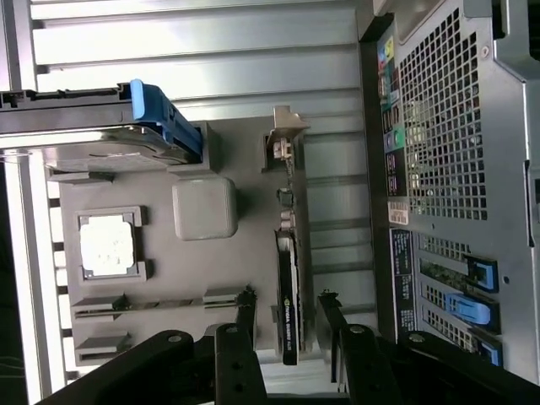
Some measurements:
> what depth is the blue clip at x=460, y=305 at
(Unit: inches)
6.9in.
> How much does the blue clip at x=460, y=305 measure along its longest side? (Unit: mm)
24mm.
